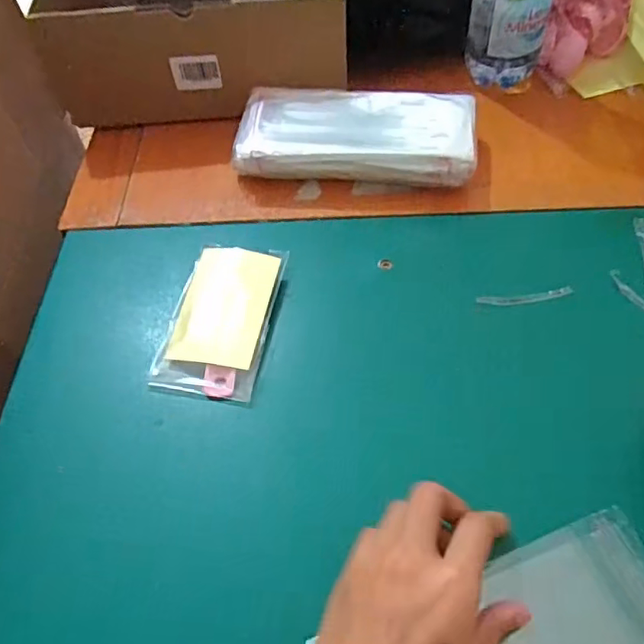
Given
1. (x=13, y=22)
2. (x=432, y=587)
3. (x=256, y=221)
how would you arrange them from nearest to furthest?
(x=432, y=587) < (x=256, y=221) < (x=13, y=22)

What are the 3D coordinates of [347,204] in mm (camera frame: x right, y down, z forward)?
(21, -96, 463)

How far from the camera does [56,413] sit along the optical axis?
364 millimetres

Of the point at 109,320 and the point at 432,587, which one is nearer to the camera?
the point at 432,587

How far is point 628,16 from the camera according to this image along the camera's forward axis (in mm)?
521

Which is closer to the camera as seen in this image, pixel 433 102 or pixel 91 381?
pixel 91 381

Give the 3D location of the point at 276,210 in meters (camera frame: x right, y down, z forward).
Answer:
(-0.037, -0.090, 0.461)

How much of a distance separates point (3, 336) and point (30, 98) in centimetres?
22.1

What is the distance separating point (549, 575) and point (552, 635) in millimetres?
28

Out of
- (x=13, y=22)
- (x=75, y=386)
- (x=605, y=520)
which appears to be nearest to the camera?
(x=605, y=520)

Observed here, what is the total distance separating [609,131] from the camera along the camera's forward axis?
1.648 ft

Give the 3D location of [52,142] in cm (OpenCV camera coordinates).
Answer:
(-26.3, -17.5, 55.6)

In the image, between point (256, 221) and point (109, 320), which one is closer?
point (109, 320)

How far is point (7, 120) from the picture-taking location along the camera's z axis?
495mm

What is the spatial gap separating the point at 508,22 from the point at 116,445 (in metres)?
0.448

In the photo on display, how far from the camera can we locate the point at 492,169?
47.3 cm

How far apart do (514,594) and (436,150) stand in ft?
1.008

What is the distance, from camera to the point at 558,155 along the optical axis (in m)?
0.491

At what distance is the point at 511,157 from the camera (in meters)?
0.481

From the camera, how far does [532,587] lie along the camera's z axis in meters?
0.302

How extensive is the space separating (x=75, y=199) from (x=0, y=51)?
13.9 cm

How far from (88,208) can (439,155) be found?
291mm

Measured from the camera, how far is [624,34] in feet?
1.734
